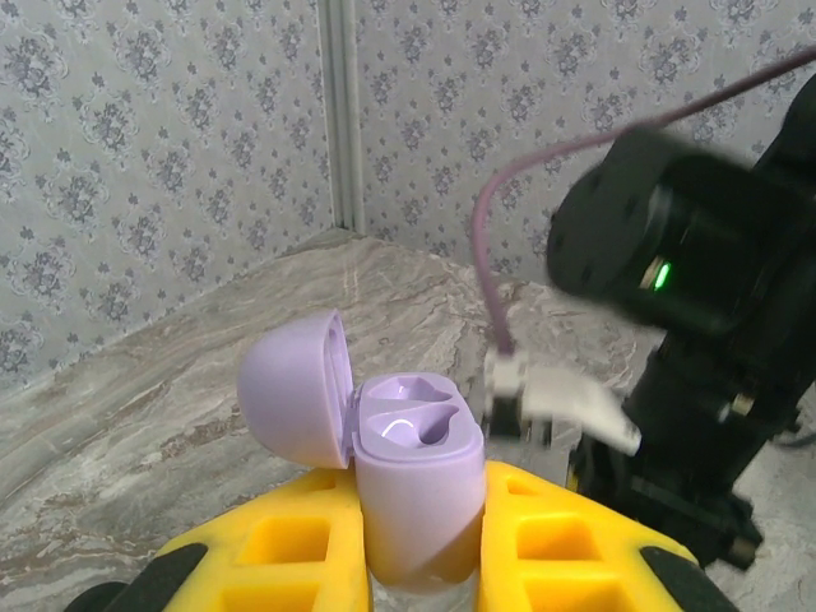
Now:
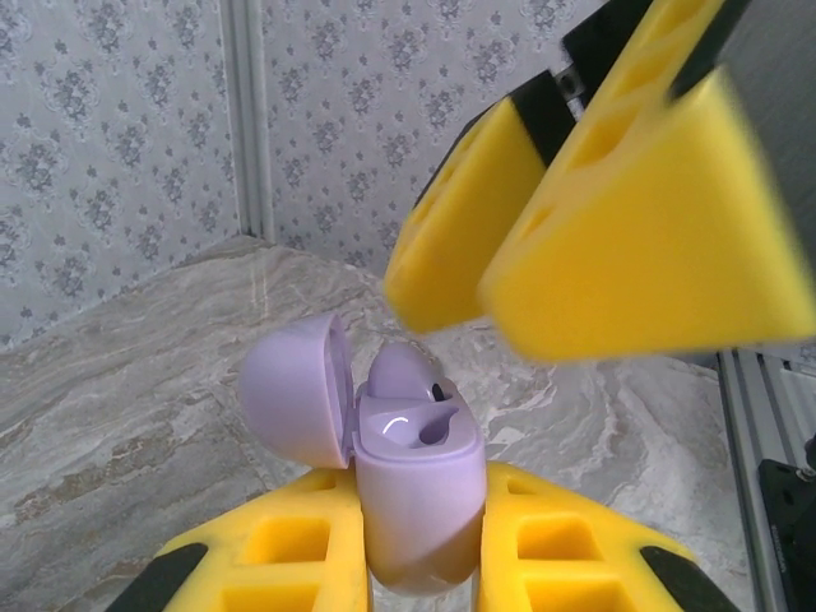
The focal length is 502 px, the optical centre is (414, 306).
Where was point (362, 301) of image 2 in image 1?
[446, 287]
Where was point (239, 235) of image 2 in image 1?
[333, 228]
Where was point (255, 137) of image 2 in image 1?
[348, 137]
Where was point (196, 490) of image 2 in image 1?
hidden
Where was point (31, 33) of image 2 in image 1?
[170, 59]
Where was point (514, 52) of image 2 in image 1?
[595, 44]
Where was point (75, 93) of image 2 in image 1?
[201, 107]
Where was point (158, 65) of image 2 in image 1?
[267, 78]
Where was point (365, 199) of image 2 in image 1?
[449, 192]
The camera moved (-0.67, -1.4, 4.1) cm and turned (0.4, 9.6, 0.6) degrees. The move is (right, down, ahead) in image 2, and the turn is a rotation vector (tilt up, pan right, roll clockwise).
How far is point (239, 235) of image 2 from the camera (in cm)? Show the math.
Same point in image 1: (333, 228)
Lens distortion: small
Corrected for the turn = (333, 228) rotated by (-0.4, -9.6, -0.6) degrees = (243, 230)
Disparity in y = 230 - 235 = -5 px, too small to triangulate
Depth by eye ~ 80.3 cm
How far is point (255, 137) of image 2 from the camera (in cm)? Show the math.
Same point in image 1: (348, 137)
Lens distortion: small
Corrected for the turn = (348, 137) rotated by (-0.4, -9.6, -0.6) degrees = (258, 136)
Disparity in x = 258 - 255 = 3 px, too small to triangulate
Depth by eye ~ 77.7 cm
